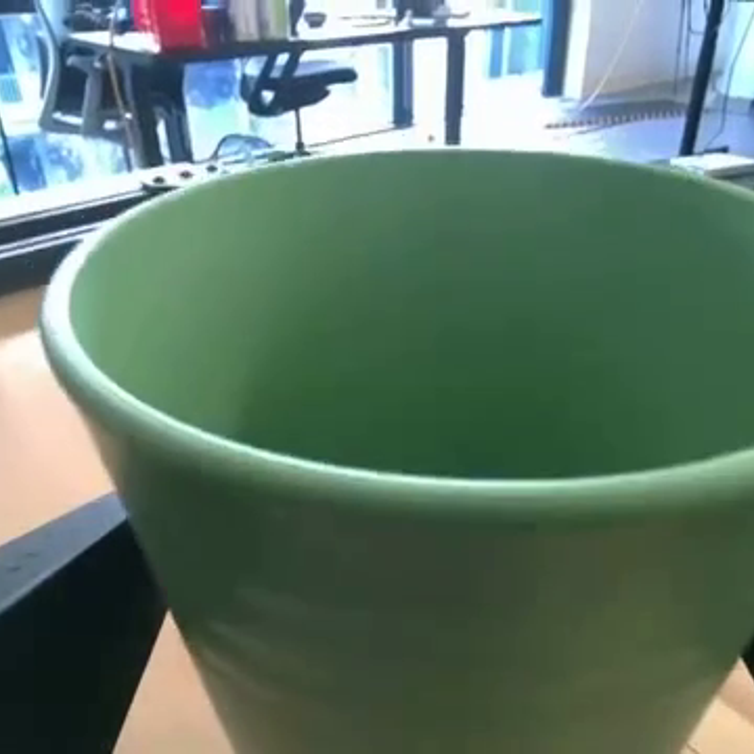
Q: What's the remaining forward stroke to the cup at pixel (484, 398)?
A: 2.2 cm
